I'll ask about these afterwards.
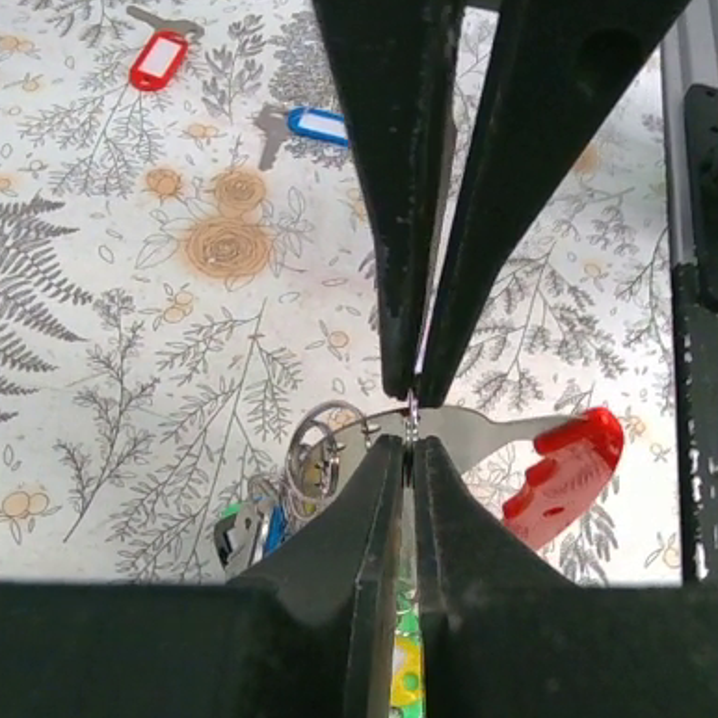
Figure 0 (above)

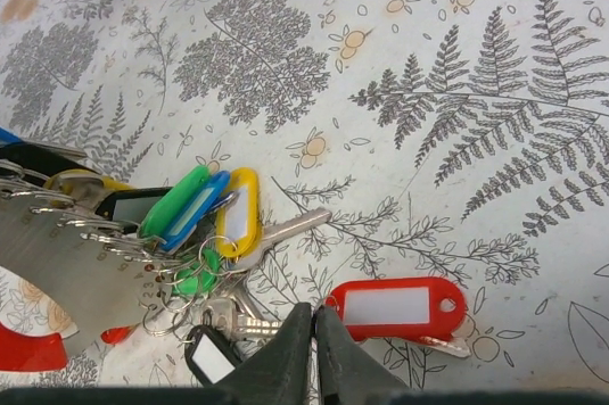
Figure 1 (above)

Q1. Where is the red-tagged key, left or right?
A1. right

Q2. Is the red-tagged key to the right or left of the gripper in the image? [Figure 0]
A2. left

